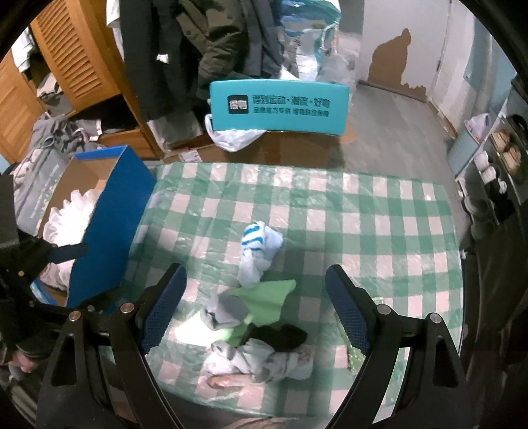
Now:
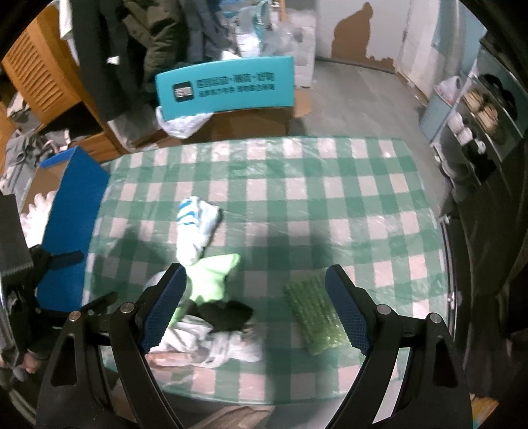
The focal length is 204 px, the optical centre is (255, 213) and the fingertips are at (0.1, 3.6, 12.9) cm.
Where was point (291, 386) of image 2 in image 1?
[331, 402]
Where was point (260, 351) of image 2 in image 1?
[311, 371]
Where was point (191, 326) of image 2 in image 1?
[256, 349]
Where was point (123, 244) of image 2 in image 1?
[173, 257]
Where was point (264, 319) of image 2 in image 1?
[316, 342]
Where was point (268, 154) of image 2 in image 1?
[328, 187]
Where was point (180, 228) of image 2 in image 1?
[246, 252]
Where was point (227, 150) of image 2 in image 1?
[289, 177]
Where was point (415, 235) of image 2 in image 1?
[444, 274]
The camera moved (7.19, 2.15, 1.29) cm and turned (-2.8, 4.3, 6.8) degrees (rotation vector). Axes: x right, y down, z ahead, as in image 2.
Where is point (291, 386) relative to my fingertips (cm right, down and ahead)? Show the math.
Match in image 1: (331, 402)
Lens distortion: too large to triangulate
Estimated depth ≈ 17.6 cm
Right of the camera ≈ 4.4 cm
Down from the camera ≈ 20.8 cm
Offset = (right, down, depth) - fingertips = (4.4, 20.8, 17.6) - (0.1, 3.6, 12.9) = (4.3, 17.2, 4.7) cm
Would the fingertips close on that exact spot? no
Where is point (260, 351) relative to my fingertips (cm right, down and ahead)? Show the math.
Match in image 1: (311, 371)
Lens distortion: too large to triangulate
Estimated depth ≈ 19.8 cm
Right of the camera ≈ 0.5 cm
Down from the camera ≈ 16.1 cm
Offset = (right, down, depth) - fingertips = (0.5, 16.1, 19.8) - (0.1, 3.6, 12.9) = (0.4, 12.5, 6.9) cm
Would the fingertips close on that exact spot? no
